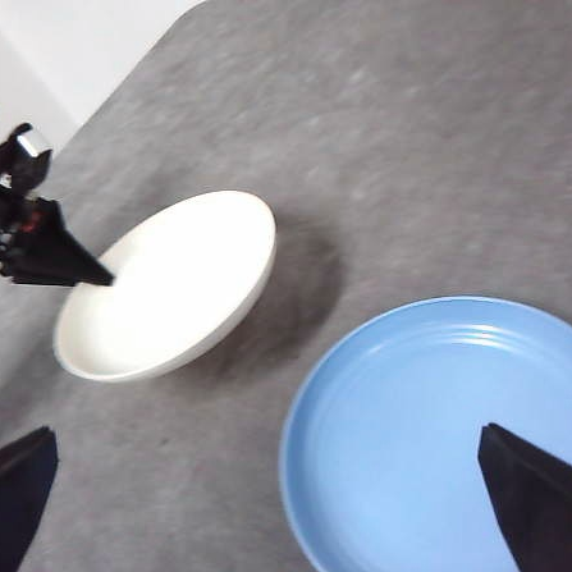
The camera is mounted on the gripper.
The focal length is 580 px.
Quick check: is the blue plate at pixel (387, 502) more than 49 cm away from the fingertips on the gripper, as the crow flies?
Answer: no
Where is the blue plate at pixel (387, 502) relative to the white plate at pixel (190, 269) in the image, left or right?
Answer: right
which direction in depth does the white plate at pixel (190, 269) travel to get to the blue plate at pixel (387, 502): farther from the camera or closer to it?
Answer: closer
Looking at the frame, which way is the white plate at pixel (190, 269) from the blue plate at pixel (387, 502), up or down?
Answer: up
